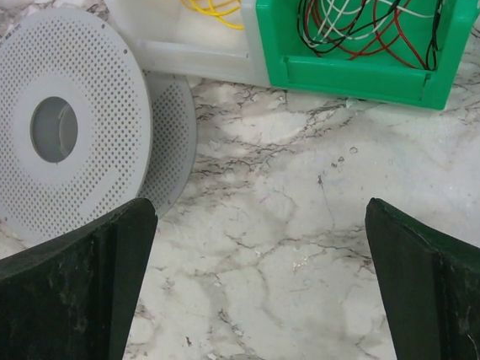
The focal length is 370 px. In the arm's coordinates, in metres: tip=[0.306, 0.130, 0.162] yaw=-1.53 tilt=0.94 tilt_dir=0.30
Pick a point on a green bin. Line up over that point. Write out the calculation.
Green bin: at (358, 72)
Spot straight below the gripper: (330, 187)
Gap right in the picture ≈ 0.028 m
Gap up in the picture ≈ 0.076 m
Picture right, in the arm's axes = (cos(yaw), sin(yaw)) = (cos(-1.53), sin(-1.53)) = (0.041, -0.999)
Picture up, in the arm's axes = (-sin(yaw), cos(yaw)) = (0.999, 0.041)
Move = gap right × picture right + gap up × picture up = 0.028 × (0.041, -0.999) + 0.076 × (0.999, 0.041) = (0.077, -0.025) m
New position = tip + move = (0.306, 0.130) + (0.077, -0.025) = (0.383, 0.105) m
Distance to move = √(0.077² + (-0.025)²) = 0.081 m
Lined up before moving (within 0.02 m)? 0.081 ≥ 0.02, so no
